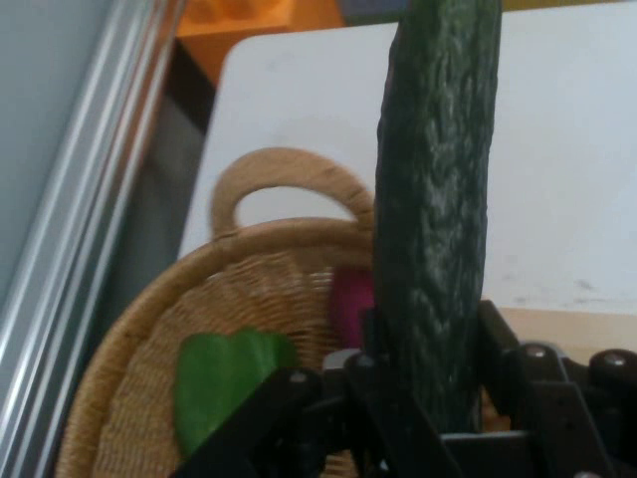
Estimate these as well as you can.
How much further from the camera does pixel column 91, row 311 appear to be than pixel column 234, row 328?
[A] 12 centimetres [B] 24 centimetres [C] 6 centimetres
[B]
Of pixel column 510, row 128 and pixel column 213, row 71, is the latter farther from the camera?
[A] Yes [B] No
[A]
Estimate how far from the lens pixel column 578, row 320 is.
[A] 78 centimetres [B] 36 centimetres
[B]
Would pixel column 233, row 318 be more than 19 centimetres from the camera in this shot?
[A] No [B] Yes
[B]
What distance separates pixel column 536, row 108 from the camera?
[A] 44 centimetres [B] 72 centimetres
[A]
